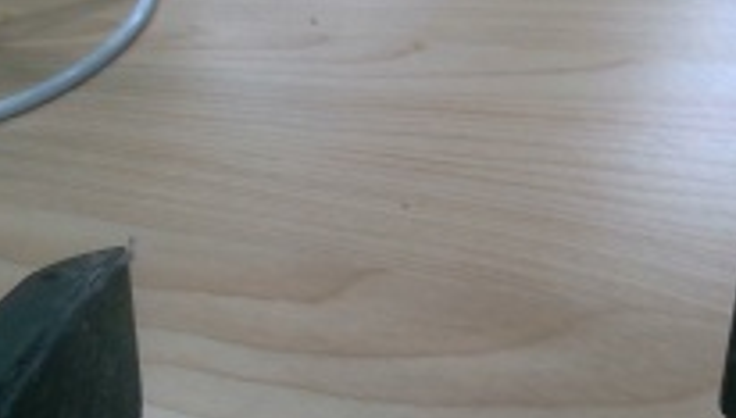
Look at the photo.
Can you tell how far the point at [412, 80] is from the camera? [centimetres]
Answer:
24.0 cm
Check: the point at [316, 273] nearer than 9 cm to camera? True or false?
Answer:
False
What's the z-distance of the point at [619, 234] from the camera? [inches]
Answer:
7.3 in
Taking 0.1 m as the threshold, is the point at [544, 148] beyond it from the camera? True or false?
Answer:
True
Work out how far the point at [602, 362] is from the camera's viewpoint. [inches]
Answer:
6.3 in
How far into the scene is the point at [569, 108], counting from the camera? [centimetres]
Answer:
22.0 cm
